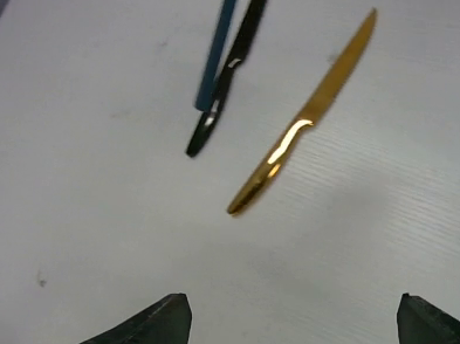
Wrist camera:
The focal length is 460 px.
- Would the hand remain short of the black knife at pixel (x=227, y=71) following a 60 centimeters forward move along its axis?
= No.
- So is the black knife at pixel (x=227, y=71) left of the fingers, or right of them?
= left
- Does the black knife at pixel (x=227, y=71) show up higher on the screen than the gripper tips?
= Yes.
